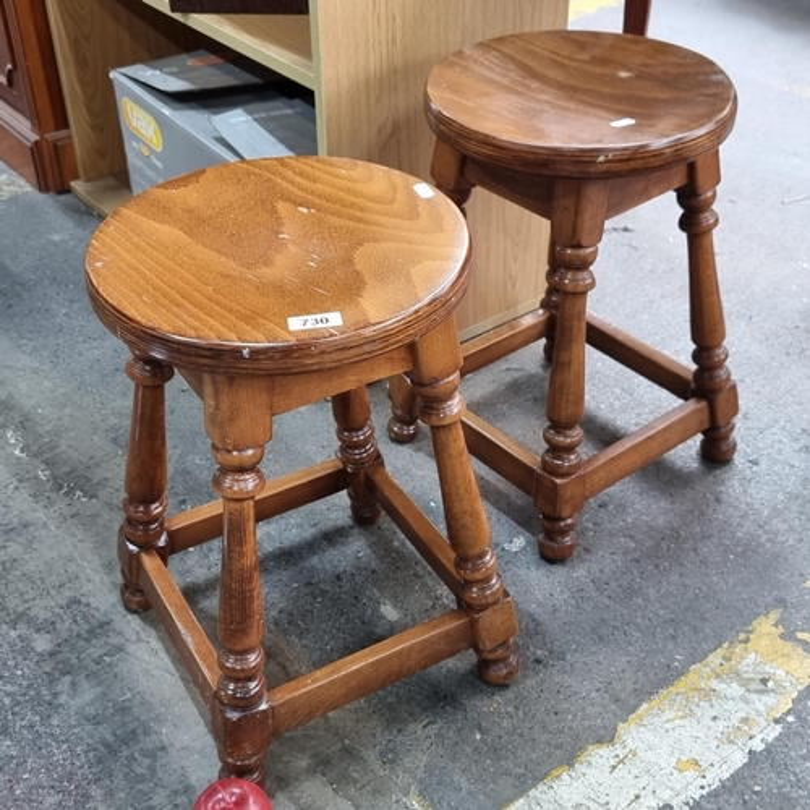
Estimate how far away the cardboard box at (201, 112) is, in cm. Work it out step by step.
Edges: (121, 136), (310, 94)
Physical size ≈ 31.9 cm
Size in pixels = sqrt((310 - 121)^2 + (136 - 94)^2) = 194 px
Focal length ≈ 1030 px
Distance = focal length * physical size / size in pixels = 1030 * 31.9 / 194 = 169.4 cm
